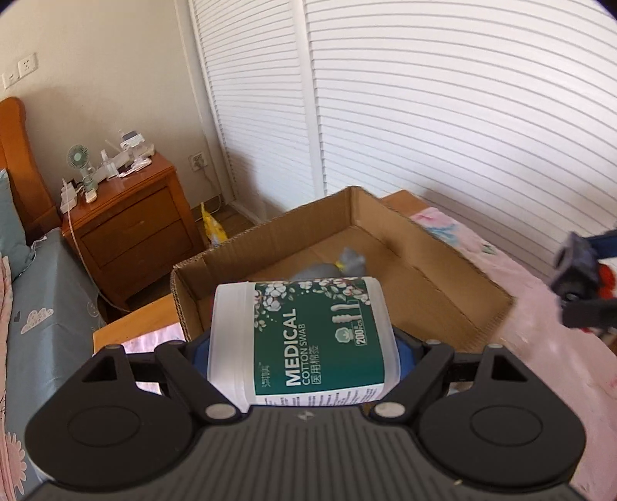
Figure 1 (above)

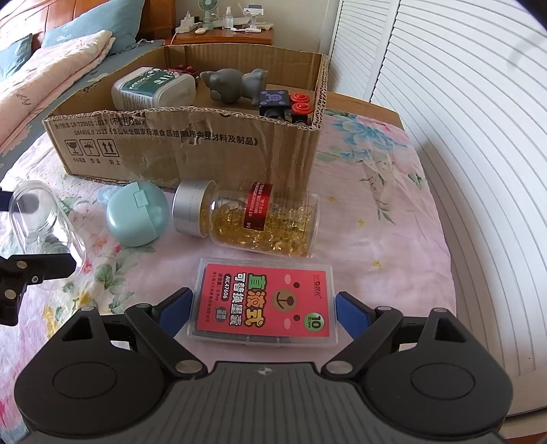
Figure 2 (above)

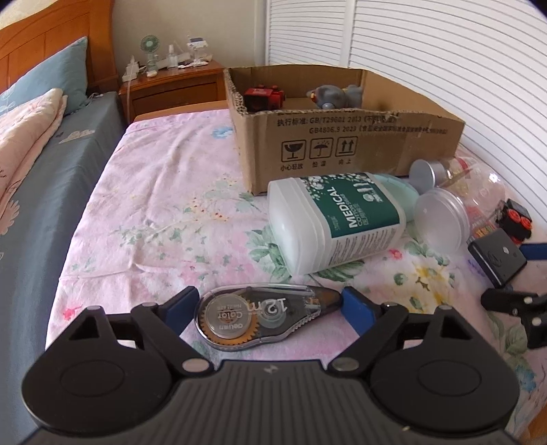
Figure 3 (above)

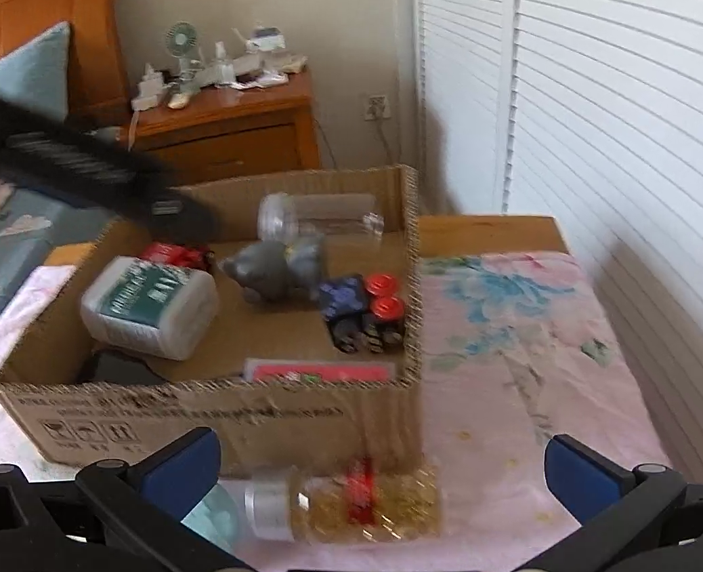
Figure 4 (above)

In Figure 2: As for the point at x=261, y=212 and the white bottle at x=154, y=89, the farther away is the white bottle at x=154, y=89.
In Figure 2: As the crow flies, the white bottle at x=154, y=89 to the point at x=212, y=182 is 14.3 centimetres.
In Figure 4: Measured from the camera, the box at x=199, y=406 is 23.1 centimetres away.
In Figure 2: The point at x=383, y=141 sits 27.9 centimetres from the camera.
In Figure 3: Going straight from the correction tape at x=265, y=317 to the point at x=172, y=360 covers 8.0 centimetres.
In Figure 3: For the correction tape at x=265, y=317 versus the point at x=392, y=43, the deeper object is the point at x=392, y=43.
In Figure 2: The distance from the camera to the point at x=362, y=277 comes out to 16.9 centimetres.
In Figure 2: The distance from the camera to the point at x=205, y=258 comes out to 16.7 centimetres.
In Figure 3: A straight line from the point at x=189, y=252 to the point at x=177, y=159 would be 14.0 centimetres long.
